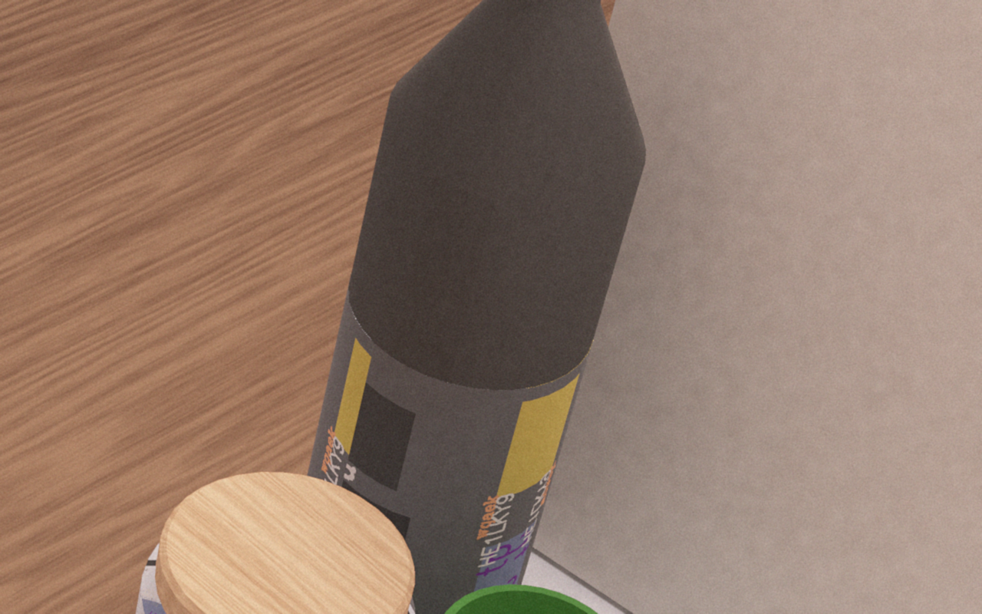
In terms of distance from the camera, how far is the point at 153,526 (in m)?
2.12

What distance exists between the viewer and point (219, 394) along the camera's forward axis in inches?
89.10

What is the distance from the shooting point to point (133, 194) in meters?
2.46

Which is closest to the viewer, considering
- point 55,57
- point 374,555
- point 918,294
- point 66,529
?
point 374,555

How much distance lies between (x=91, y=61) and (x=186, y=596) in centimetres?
184.1

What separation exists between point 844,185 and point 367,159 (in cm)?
168.6

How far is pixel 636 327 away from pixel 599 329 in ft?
0.06

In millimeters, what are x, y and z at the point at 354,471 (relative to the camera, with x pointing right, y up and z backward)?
(-48, -58, -943)

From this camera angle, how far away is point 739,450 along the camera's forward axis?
3.239 feet

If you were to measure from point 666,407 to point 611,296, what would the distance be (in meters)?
0.05

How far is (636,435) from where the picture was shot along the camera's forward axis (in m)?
1.01

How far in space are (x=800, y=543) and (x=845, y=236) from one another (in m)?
0.13

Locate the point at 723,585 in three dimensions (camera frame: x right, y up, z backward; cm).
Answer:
(8.9, -10.6, -102.0)

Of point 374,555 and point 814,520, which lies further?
point 814,520

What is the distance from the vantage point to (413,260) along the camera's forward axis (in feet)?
2.89

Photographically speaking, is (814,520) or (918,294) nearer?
(918,294)

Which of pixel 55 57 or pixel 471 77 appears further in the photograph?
pixel 55 57

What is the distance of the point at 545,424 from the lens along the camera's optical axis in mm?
928

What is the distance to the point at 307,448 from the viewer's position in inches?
87.90

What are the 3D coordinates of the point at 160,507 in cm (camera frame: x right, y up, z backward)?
(-26.5, -16.1, -214.2)

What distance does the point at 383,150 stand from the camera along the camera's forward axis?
0.89 metres

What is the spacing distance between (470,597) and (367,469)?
0.06 metres

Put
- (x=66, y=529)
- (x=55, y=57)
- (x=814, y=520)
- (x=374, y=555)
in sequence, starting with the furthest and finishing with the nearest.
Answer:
(x=55, y=57) > (x=66, y=529) > (x=814, y=520) > (x=374, y=555)
